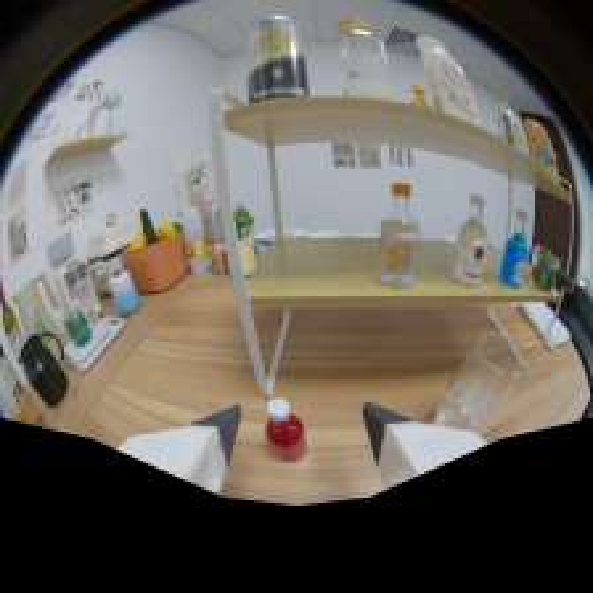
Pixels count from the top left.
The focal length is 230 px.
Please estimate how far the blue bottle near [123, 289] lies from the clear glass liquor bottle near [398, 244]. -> 0.614 metres
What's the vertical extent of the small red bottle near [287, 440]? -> 0.098 metres
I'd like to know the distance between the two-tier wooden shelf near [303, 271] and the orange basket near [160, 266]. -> 0.500 metres
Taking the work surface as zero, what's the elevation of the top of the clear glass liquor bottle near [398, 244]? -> 0.248 metres
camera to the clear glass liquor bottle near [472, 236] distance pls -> 0.174 metres
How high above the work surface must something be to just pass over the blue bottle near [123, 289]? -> 0.106 metres
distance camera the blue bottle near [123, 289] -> 0.476 metres
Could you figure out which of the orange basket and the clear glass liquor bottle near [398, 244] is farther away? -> the orange basket
